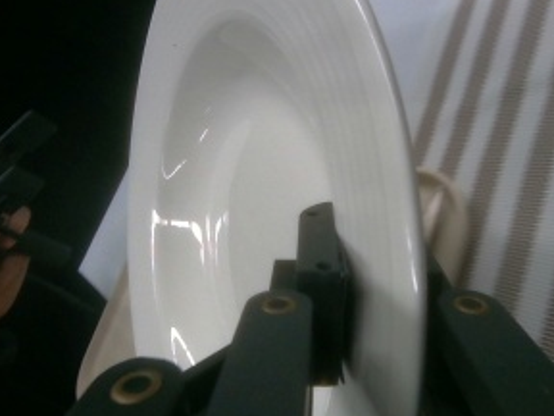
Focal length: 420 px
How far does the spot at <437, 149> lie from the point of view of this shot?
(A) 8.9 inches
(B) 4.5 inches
(A) 8.9 inches
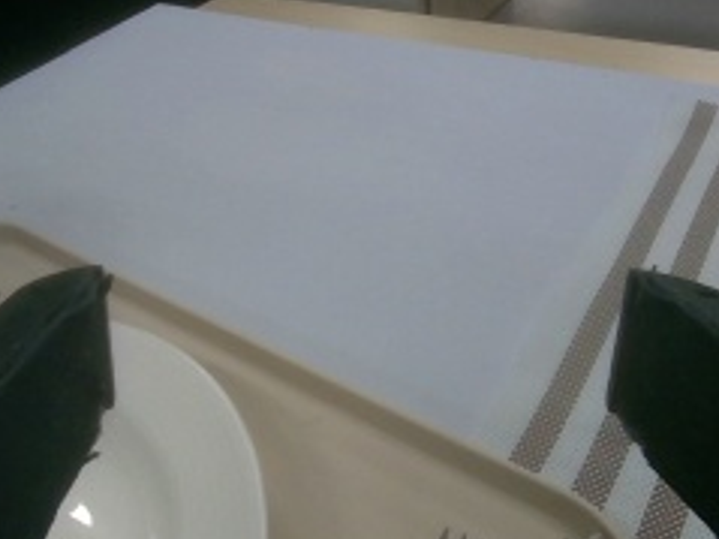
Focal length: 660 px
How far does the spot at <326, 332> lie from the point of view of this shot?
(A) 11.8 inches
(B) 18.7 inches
(A) 11.8 inches
